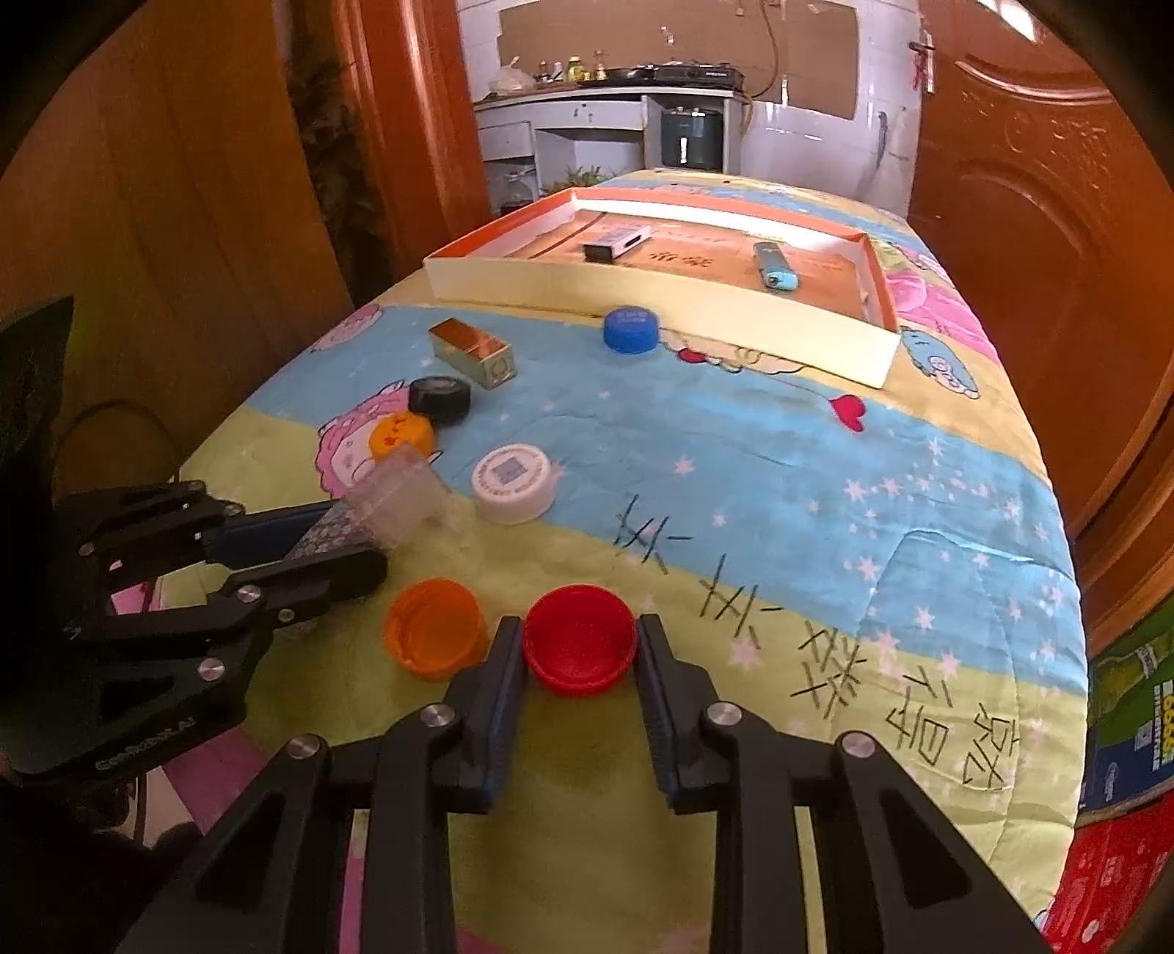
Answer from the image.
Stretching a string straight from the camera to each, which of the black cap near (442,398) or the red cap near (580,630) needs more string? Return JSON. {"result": "the black cap"}
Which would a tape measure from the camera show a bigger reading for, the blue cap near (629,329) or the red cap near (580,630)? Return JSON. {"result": "the blue cap"}
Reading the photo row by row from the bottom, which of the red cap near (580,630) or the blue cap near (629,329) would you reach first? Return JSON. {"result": "the red cap"}
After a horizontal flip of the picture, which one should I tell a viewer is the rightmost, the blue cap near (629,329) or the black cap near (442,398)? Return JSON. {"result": "the black cap"}
